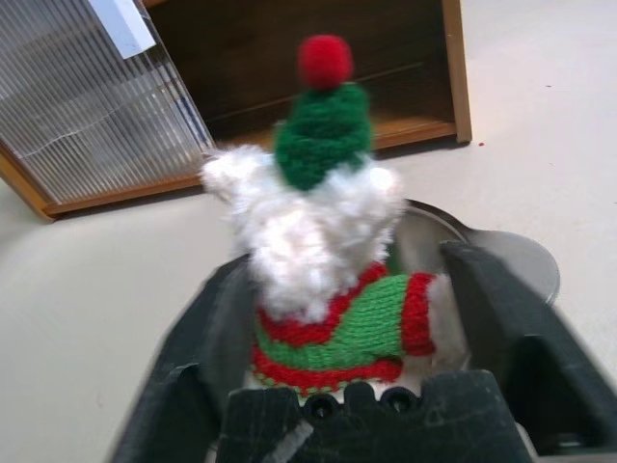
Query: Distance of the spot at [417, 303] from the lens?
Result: 12.1 cm
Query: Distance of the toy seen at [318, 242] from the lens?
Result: 11.9 cm
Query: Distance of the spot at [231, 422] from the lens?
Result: 6.2 cm
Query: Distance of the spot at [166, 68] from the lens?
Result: 31.8 cm
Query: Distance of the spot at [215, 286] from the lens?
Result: 9.4 cm
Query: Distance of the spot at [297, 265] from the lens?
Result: 11.7 cm
